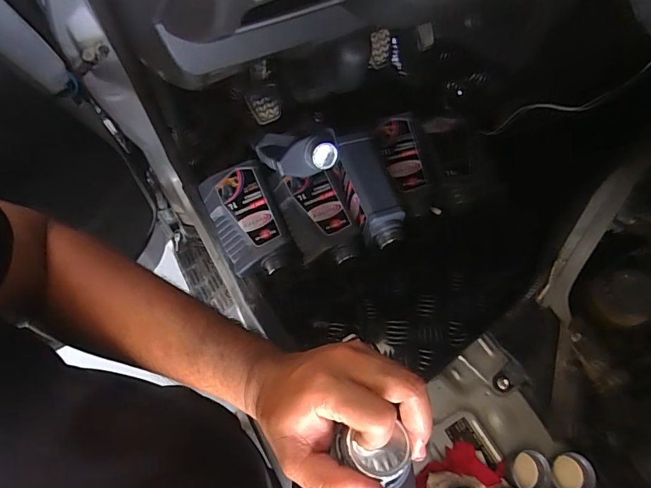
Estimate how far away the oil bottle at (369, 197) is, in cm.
72.8
